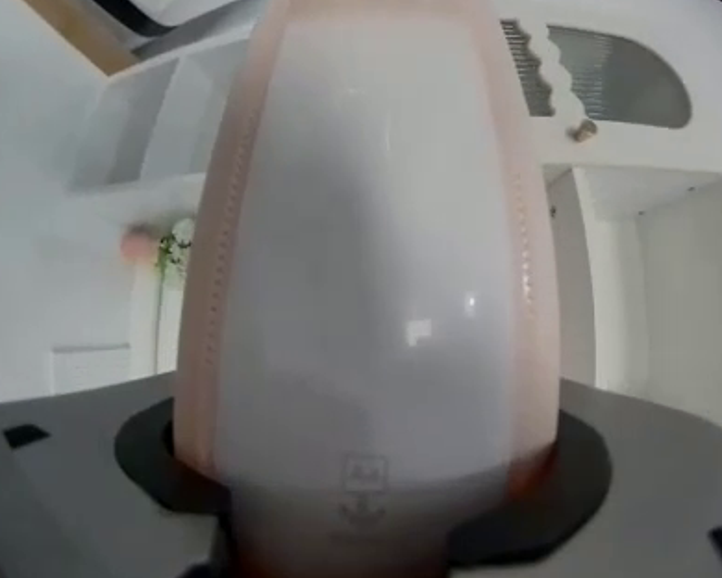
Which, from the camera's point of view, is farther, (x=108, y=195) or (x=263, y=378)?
(x=108, y=195)

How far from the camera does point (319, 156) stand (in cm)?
7.9

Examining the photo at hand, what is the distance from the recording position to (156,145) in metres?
0.331

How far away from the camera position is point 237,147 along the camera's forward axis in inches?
3.14

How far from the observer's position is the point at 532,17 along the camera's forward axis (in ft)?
0.772

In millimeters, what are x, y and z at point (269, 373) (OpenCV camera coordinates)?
(-24, 23, 74)

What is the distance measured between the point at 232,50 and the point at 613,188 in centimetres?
61.2

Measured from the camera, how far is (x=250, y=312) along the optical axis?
3.00 inches

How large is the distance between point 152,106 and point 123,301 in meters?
0.435

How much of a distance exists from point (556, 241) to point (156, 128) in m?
0.579

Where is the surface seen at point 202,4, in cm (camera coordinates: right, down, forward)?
(-45.5, -76.0, 46.3)

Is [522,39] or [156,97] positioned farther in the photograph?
[156,97]

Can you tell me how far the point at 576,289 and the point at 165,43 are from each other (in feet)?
3.930

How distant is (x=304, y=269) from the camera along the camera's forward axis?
7.6 centimetres

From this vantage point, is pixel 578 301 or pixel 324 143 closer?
pixel 324 143

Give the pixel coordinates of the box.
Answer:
(367, 223)

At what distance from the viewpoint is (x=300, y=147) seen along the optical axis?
0.262ft

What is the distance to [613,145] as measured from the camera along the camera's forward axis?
221 mm
